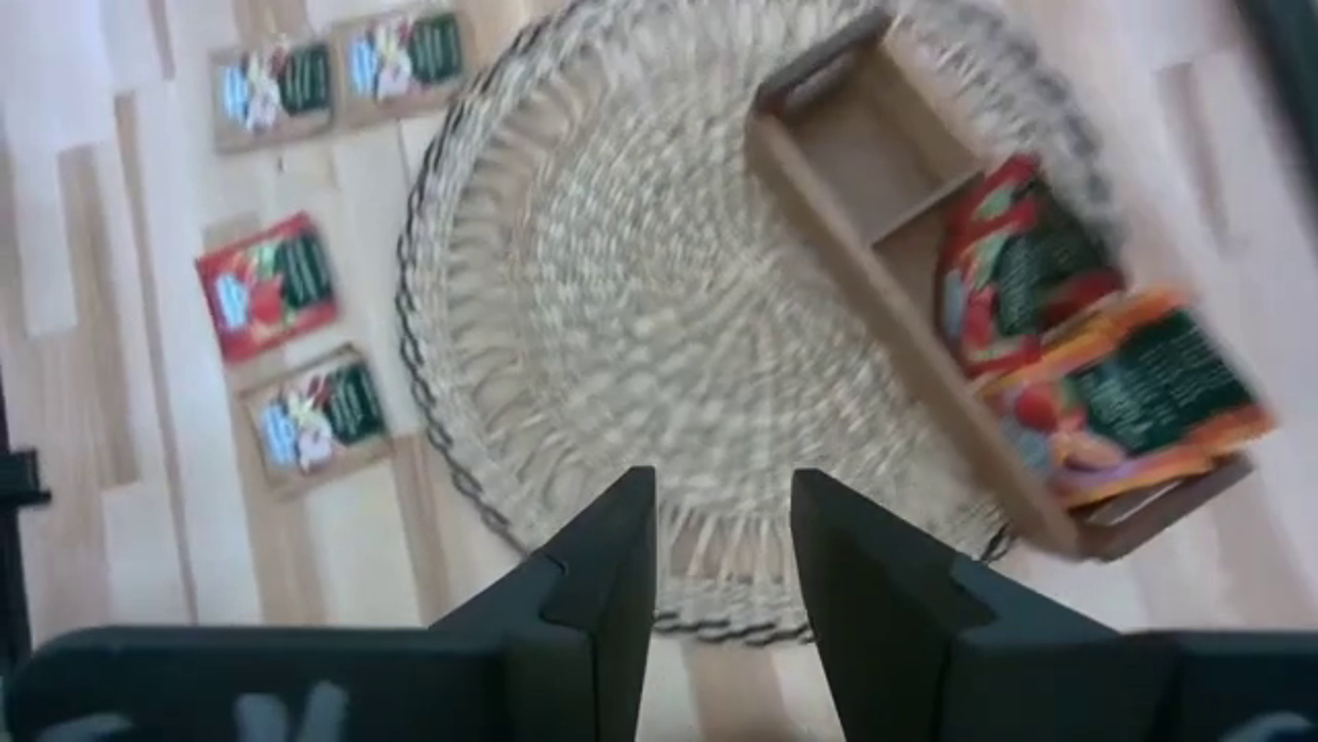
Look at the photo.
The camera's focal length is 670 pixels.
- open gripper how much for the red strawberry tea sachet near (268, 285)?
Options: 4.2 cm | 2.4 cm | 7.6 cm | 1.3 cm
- 7.6 cm
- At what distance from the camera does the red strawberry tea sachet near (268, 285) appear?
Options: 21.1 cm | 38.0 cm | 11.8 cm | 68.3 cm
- 38.0 cm
